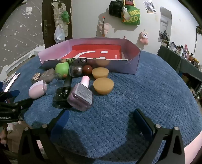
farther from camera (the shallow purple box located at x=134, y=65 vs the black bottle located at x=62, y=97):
shallow purple box
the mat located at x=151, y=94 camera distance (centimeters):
14
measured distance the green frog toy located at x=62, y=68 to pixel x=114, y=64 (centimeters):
13
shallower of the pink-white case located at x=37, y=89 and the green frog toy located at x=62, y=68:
pink-white case
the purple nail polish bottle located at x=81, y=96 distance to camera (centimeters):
10
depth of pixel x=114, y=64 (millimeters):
176
